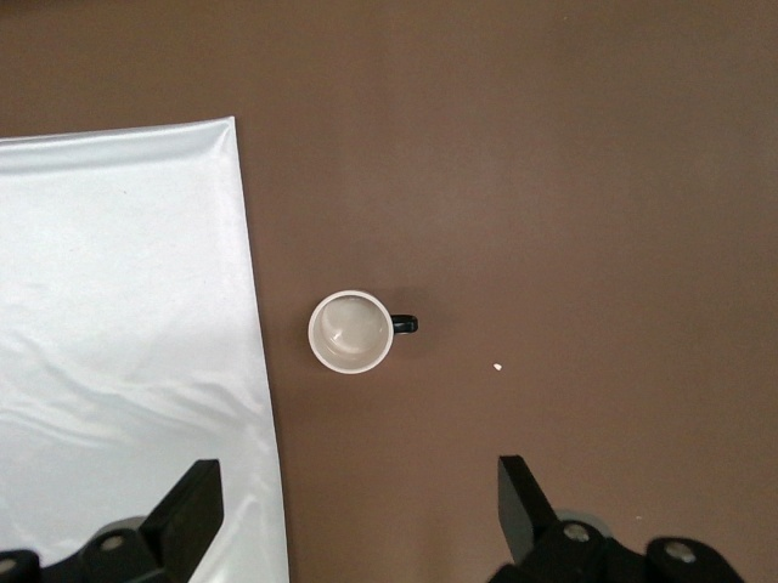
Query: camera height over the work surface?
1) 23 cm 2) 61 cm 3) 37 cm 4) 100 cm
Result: 2
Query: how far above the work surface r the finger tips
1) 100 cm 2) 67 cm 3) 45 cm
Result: 3
